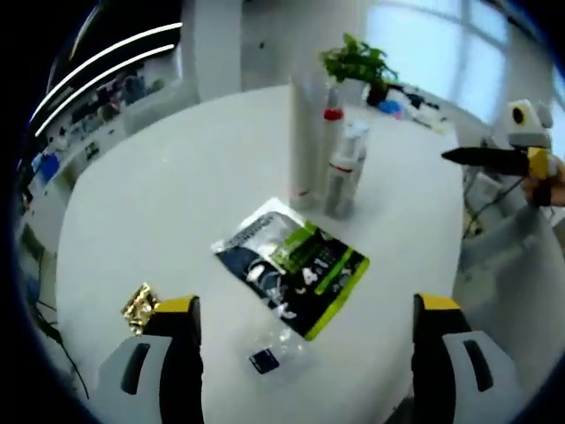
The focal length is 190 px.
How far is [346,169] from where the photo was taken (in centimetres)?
19.4

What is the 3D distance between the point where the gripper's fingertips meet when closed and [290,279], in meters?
0.072

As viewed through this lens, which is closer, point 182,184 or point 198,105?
point 182,184

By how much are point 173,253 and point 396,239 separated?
30.7cm

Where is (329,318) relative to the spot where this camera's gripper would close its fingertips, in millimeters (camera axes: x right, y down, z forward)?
(32, 51, 45)

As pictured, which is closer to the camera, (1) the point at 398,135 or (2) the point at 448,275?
(2) the point at 448,275

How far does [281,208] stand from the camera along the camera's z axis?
0.877ft

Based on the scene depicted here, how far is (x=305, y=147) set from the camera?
193 mm

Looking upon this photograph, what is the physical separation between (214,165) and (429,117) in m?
1.127

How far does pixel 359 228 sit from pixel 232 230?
0.565ft

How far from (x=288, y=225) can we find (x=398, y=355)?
0.684 feet

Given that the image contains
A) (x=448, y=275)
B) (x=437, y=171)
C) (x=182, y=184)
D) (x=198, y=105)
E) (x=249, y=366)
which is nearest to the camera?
(x=249, y=366)

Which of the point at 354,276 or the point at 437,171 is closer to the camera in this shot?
the point at 354,276

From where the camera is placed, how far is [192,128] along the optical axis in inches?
19.66

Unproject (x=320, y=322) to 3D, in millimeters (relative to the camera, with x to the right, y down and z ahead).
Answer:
(19, 105, 165)

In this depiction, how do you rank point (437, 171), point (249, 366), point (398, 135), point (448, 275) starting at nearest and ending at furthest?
point (249, 366) → point (448, 275) → point (437, 171) → point (398, 135)

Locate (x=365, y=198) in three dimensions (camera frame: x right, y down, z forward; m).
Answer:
(0.106, -0.032, 0.295)

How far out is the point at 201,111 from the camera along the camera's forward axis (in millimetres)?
646

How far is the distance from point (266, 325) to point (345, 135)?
207 millimetres

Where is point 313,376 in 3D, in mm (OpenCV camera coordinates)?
(12, 148, 127)

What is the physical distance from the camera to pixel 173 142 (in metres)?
0.433

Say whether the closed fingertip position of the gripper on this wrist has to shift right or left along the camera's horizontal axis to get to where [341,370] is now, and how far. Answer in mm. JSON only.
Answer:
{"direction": "right", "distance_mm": 41}

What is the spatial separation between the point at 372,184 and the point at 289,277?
9.07 inches

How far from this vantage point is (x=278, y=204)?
27.2 cm

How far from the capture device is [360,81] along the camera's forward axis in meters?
0.693

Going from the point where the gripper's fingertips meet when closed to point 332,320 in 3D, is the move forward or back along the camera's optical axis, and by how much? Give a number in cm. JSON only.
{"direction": "forward", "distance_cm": 4.4}

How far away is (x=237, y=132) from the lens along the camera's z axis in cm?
45.4
